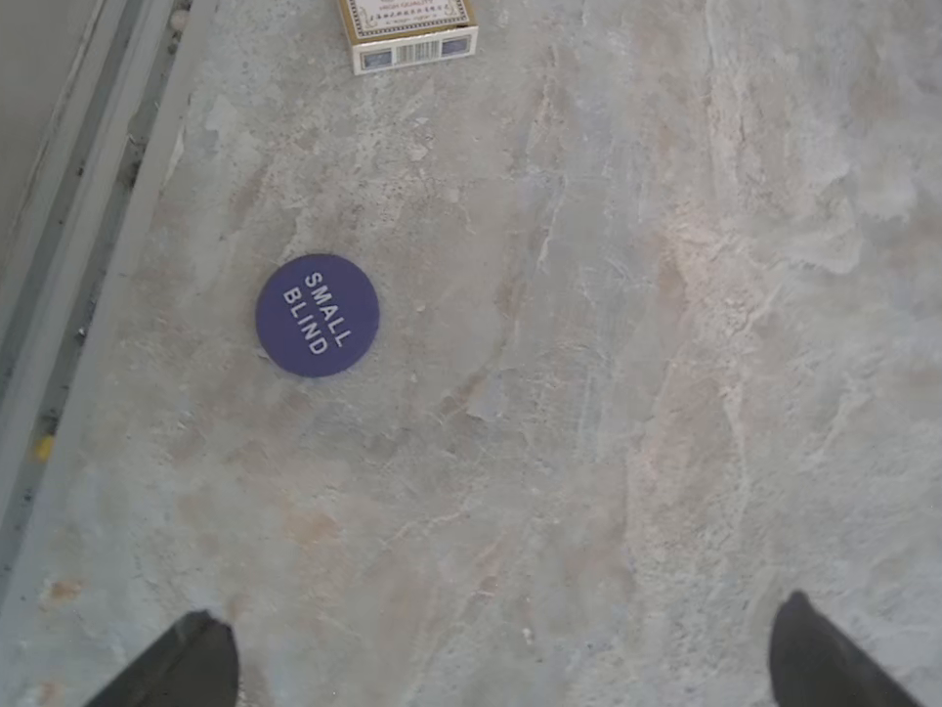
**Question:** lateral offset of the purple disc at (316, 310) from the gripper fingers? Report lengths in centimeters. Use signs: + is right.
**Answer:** -7.6

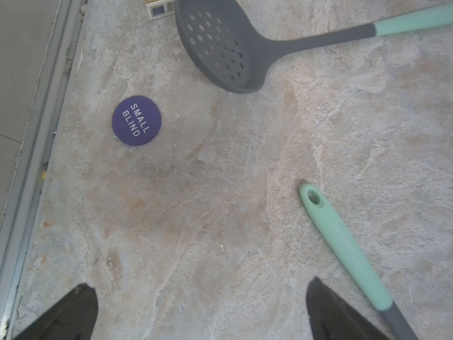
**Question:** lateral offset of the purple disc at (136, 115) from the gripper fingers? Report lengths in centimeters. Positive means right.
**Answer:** -6.4

